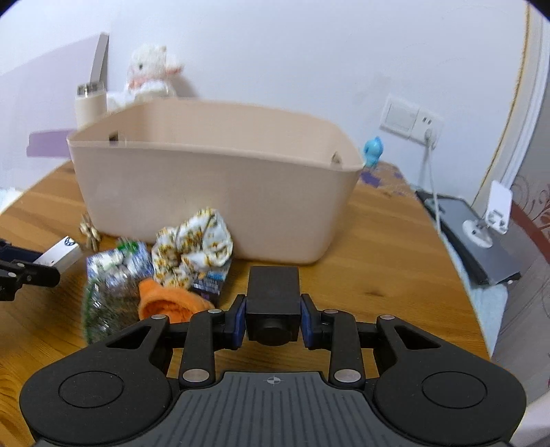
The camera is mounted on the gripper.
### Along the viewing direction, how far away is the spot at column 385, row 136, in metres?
Around 0.585 metres.

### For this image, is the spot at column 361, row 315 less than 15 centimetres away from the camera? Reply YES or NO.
NO.

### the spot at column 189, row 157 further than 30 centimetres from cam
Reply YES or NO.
NO.

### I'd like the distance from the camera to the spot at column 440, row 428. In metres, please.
Around 0.034 metres.

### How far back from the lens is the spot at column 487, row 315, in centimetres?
Around 40.5 centimetres.

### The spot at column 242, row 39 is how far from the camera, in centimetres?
Around 46.9 centimetres.

